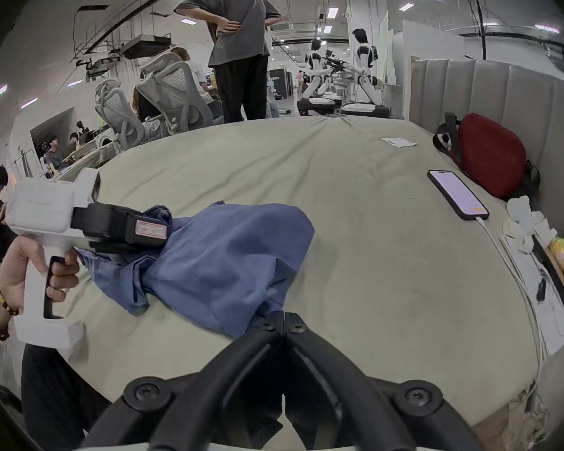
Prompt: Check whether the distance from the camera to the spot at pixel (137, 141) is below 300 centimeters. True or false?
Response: true

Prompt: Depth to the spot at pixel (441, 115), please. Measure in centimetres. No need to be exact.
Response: 52 centimeters

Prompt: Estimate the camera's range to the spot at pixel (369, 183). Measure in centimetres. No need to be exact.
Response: 33 centimeters

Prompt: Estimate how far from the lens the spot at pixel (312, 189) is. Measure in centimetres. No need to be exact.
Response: 33 centimeters

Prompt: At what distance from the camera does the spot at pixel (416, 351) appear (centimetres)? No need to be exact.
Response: 12 centimeters

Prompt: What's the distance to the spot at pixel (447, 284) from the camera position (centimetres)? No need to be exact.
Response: 16 centimeters

